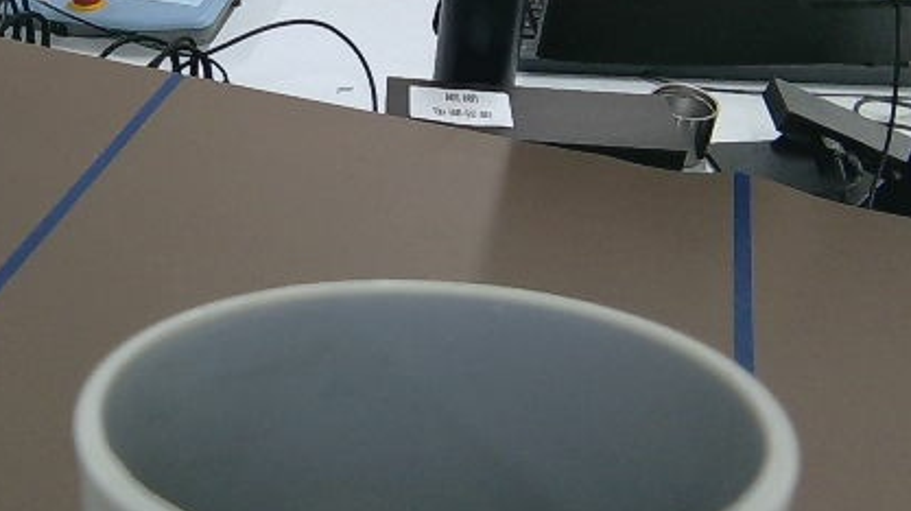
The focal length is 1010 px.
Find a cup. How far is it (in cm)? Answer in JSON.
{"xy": [350, 457], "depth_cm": 15.7}
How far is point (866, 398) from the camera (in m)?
0.52
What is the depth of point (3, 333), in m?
0.53
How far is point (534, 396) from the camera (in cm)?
15.1
